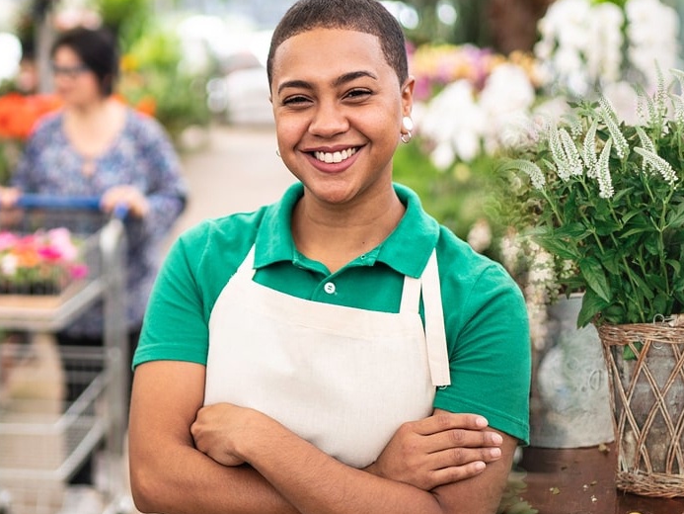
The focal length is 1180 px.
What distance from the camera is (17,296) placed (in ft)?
11.3

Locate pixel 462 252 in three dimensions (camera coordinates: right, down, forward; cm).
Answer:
(16, -1, 156)

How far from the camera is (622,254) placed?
1461 mm

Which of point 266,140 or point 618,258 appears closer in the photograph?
point 618,258

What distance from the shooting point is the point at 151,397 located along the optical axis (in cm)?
153

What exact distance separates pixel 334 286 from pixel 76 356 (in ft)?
8.41

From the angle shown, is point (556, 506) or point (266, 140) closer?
point (556, 506)

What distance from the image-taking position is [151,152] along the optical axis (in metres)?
3.99

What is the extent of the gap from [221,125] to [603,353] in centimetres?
1122

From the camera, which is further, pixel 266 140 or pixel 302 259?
pixel 266 140

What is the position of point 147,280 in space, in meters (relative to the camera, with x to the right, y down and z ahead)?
(-0.65, 0.08, 3.96)

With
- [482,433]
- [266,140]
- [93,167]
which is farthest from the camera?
[266,140]

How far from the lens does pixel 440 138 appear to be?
3399 millimetres

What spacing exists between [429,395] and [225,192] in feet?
24.2

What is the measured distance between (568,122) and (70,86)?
9.15 ft

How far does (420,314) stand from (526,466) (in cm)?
29

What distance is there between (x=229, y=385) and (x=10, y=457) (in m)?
2.99

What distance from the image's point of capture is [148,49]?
1133 centimetres

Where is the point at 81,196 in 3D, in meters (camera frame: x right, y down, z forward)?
(-0.87, -0.20, 3.94)

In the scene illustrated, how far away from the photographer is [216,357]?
1.54 meters

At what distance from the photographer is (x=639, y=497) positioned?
60.6 inches

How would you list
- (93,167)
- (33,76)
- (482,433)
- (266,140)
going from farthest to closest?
1. (266,140)
2. (33,76)
3. (93,167)
4. (482,433)

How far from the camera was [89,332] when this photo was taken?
12.7ft
